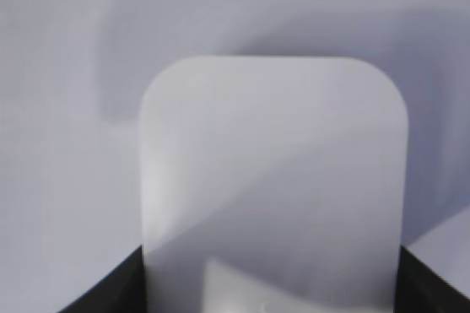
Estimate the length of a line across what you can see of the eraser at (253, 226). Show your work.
True size ≈ 6.1 cm
Opposite edges: (142, 226), (401, 226)
Size in the image = 401 - 142 = 259 px
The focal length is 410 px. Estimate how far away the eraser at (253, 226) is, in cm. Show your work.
Distance from the camera = focal length · true size / size in the image = 410 · 6.1 / 259 = 9.7 cm
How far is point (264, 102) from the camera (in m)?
0.093
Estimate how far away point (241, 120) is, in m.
0.094
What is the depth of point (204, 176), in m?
0.096
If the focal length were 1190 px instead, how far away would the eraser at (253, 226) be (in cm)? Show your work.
Distance from the camera = focal length · true size / size in the image = 1190 · 6.1 / 259 = 28.0 cm
